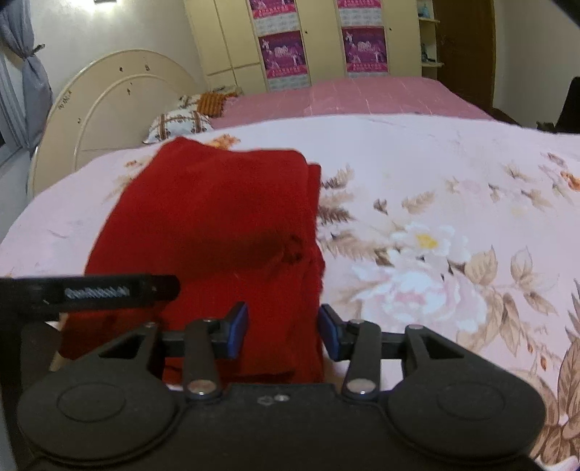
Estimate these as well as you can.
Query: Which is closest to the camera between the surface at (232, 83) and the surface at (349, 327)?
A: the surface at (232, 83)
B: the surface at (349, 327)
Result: B
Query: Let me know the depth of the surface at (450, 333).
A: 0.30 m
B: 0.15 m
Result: B
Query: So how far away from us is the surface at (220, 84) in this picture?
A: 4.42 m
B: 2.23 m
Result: B
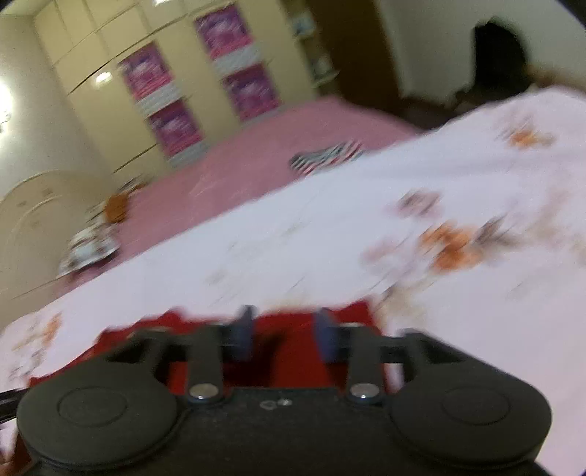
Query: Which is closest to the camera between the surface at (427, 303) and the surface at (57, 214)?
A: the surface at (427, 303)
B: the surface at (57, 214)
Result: A
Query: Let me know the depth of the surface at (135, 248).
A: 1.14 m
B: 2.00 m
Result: A
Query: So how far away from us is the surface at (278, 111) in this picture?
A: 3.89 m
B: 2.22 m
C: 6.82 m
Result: B
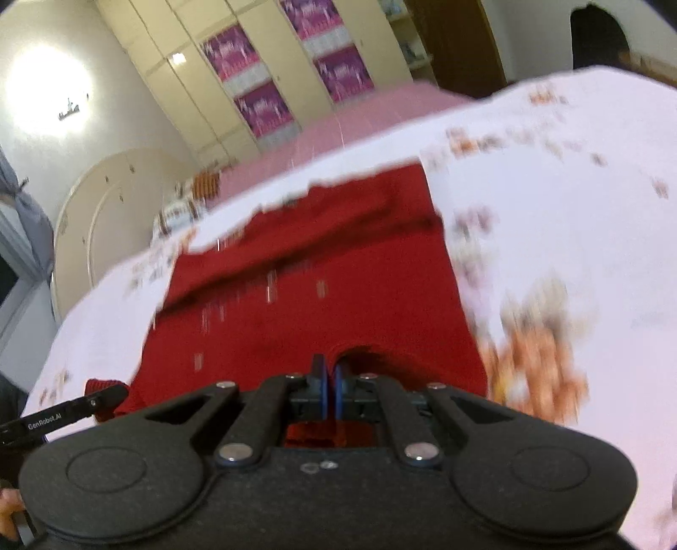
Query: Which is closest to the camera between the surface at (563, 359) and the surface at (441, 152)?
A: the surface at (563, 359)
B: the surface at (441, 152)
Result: A
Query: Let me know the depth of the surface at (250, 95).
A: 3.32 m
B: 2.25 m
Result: B
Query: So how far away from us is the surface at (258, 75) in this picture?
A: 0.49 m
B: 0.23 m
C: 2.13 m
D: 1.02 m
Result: C
